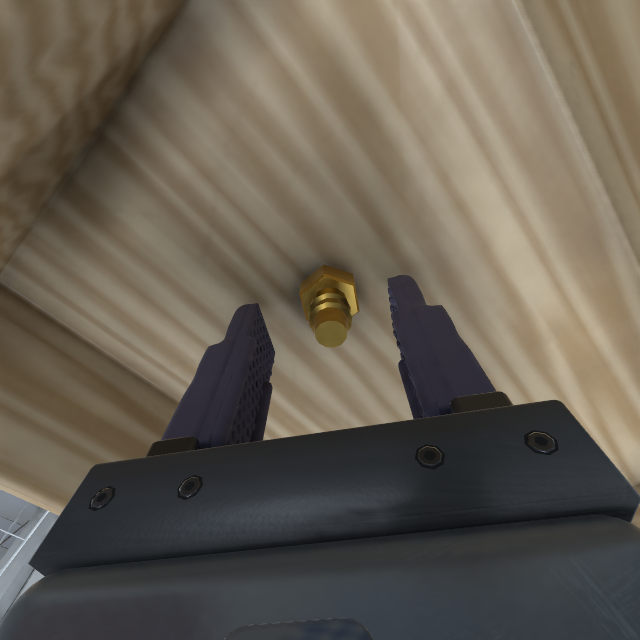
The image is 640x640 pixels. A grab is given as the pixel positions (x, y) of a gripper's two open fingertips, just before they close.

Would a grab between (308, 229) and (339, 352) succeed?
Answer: Yes

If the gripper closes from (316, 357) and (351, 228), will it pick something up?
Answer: Yes

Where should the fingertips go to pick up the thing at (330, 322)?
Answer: [[278, 297], [382, 293]]

